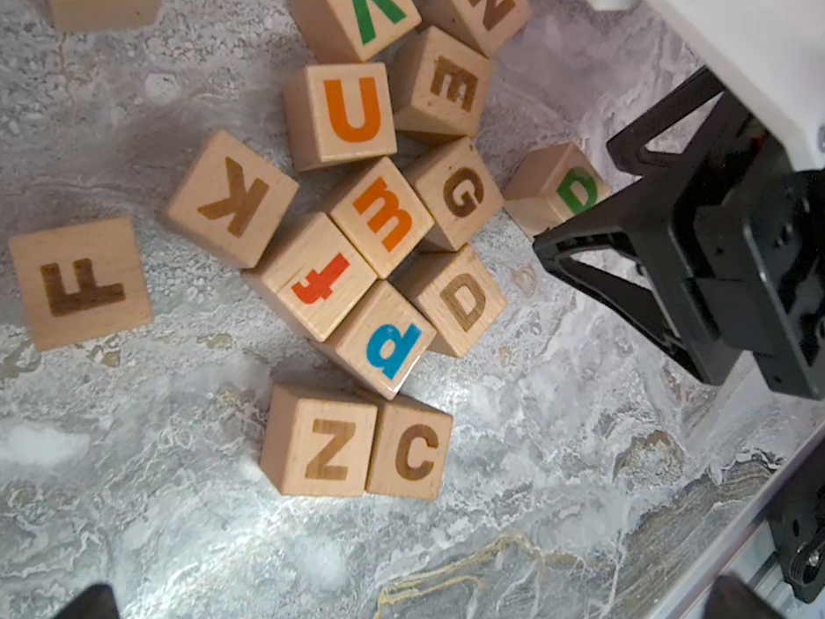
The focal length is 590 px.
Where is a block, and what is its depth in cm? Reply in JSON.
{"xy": [231, 202], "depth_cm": 18.1}
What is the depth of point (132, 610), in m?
0.197
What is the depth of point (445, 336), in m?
0.219
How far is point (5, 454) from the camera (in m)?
0.180
